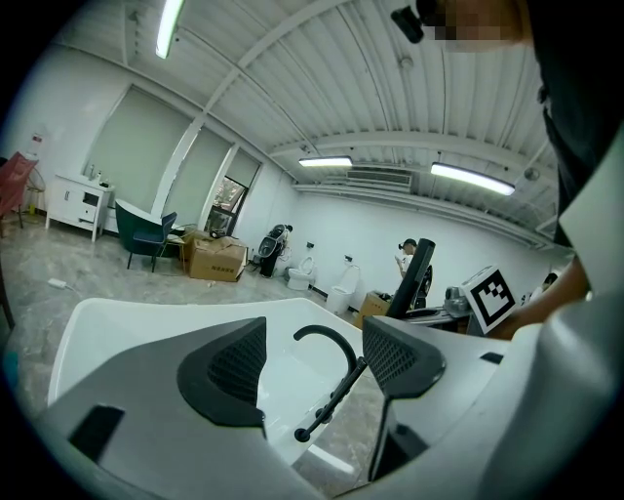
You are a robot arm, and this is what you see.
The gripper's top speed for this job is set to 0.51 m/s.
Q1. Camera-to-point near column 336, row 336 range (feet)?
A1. 1.1ft

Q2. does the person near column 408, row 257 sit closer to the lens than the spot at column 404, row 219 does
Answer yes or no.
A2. yes

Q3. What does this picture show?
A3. A gripper's two dark ridged jaws are in front of a white basin, in a white room with toilets, a chair, cardboard boxes and several people.

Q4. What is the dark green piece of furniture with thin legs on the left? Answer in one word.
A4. Chair

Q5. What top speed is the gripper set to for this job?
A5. The gripper's top speed is set to 0.51 m/s.

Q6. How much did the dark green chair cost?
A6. Can't tell from the photo.

